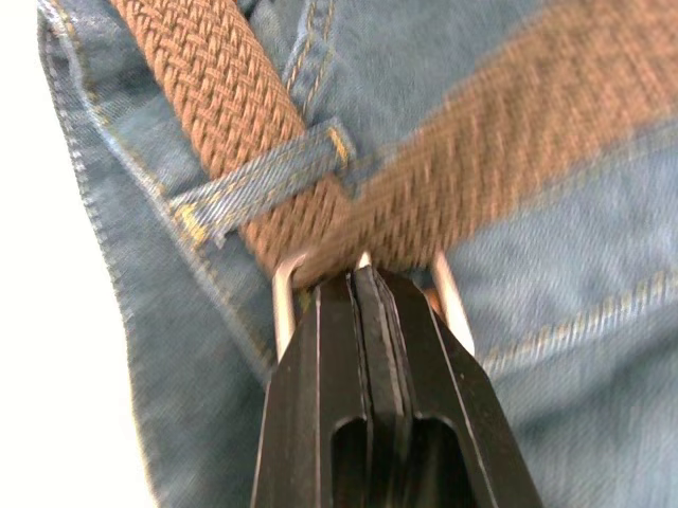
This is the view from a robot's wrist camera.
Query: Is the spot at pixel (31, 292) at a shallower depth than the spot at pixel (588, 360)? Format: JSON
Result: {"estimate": false}
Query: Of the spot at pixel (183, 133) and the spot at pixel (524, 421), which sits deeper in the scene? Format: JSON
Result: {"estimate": "spot at pixel (183, 133)"}
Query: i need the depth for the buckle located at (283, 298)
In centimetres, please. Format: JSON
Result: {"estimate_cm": 8.9}
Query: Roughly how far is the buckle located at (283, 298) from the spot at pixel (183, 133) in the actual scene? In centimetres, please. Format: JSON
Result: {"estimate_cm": 6.1}
